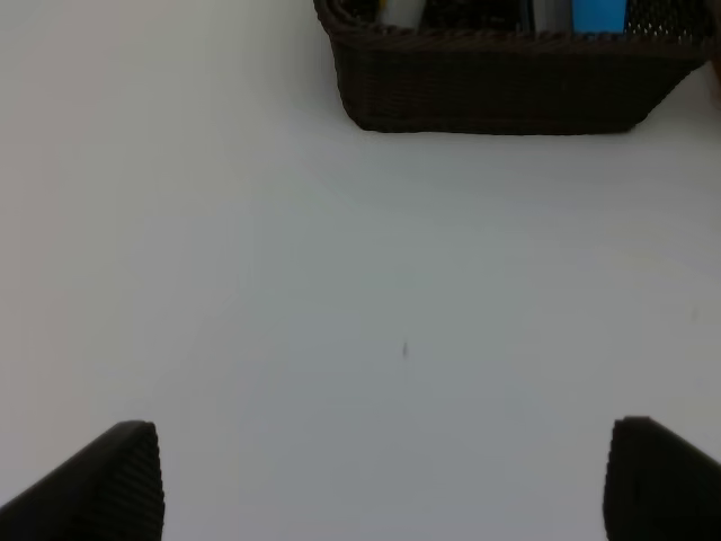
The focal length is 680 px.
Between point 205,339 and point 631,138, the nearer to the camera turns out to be point 205,339.
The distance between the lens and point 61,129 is 49.3 cm.
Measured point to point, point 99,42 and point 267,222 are 23.6 cm apart.
